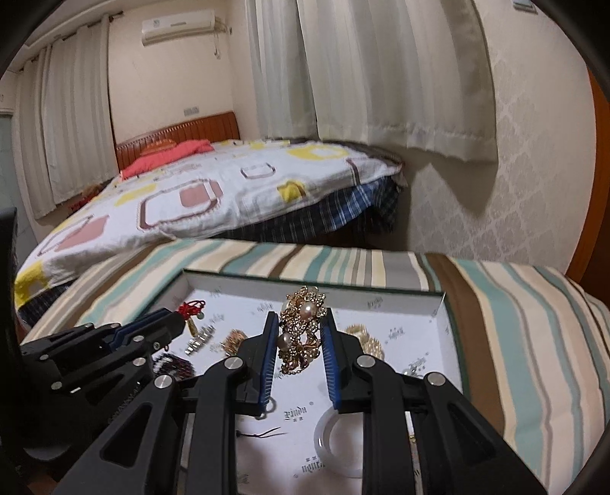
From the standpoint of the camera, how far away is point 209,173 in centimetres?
78.2

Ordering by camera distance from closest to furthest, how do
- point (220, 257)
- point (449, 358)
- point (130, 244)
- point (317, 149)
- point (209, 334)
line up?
point (449, 358)
point (209, 334)
point (220, 257)
point (130, 244)
point (317, 149)

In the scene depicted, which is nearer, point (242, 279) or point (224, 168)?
point (242, 279)

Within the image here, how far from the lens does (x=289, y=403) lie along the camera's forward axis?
17.1 cm

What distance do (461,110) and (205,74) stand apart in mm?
2662

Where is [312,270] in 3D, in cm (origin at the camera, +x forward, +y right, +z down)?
(31.4, 2.0, 1.3)

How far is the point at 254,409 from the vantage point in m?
0.062

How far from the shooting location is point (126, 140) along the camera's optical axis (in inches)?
68.37

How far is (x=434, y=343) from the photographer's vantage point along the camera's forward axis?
19.8cm

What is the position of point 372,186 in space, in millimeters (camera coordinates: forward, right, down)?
(720, 246, -248)

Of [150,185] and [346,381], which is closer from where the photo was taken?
[346,381]

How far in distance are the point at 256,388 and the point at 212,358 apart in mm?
172

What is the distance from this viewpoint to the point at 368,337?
0.699ft

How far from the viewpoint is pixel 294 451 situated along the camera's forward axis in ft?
0.437

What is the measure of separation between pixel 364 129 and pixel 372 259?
25.06 inches

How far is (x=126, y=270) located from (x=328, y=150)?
832mm

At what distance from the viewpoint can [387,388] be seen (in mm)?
61

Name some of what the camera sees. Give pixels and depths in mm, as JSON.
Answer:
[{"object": "brooch", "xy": [301, 328], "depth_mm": 117}]
